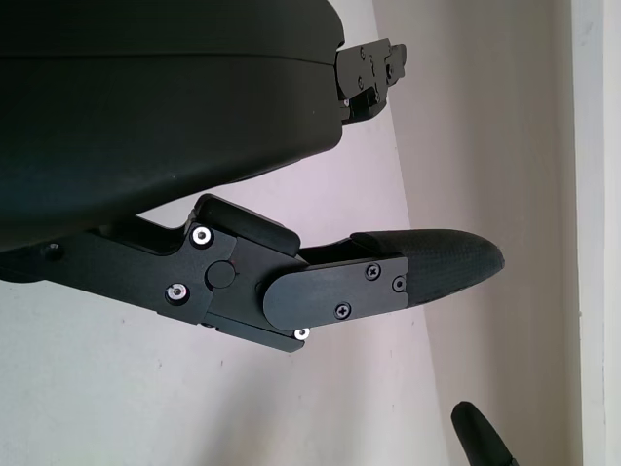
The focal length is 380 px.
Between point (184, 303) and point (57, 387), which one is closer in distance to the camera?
point (184, 303)

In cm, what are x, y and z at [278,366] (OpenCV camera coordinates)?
(-1.8, 7.4, 21.4)

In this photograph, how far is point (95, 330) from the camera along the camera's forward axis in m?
0.133

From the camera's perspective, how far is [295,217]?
240 millimetres

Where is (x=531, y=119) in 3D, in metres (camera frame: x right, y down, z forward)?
(0.201, -0.103, 0.344)

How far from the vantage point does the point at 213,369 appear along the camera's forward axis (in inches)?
6.96

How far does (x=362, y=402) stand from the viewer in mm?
288

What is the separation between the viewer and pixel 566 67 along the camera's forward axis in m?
0.306

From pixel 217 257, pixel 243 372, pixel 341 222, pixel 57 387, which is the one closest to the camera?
pixel 217 257

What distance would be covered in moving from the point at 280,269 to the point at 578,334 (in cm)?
43.0

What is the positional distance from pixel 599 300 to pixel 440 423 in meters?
0.214

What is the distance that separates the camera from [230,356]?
0.610 ft

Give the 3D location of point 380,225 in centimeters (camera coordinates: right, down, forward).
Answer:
(6.3, -0.7, 34.6)

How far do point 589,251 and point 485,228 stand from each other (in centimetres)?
9.2

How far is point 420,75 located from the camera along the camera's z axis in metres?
0.372

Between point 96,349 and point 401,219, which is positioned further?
point 401,219

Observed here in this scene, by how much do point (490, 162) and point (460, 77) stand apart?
87mm

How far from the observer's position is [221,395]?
0.179 meters

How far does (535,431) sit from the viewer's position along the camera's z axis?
0.467m

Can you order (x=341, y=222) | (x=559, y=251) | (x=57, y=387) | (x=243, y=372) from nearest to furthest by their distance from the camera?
(x=57, y=387) → (x=243, y=372) → (x=341, y=222) → (x=559, y=251)

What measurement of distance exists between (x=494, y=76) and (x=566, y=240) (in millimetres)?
168

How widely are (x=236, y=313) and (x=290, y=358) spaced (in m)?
0.151

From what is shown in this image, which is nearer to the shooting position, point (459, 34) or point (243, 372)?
point (243, 372)
